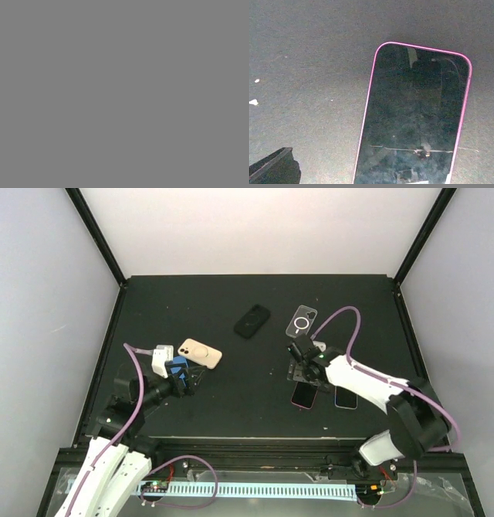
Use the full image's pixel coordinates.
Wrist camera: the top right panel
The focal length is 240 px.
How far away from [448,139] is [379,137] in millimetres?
53

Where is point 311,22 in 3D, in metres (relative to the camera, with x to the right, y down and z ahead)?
(-0.048, -0.056, 0.192)

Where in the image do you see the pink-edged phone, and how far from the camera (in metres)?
(414,125), 0.181 metres

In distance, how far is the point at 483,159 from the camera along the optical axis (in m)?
0.173

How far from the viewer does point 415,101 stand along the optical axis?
180 millimetres

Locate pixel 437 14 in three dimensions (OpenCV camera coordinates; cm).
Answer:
(5.0, -6.0, 17.4)

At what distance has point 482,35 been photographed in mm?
169

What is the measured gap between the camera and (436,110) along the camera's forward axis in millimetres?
177

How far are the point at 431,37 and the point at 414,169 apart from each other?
0.102m

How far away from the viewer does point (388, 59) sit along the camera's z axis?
0.592 feet

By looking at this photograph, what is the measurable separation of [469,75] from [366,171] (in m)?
0.109

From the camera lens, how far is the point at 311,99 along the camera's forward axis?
7.68 inches

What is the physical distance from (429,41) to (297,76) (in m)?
0.109

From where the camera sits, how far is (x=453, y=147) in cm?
17.6

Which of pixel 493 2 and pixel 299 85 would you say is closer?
pixel 493 2

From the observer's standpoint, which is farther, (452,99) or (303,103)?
(303,103)

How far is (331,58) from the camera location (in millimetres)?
190
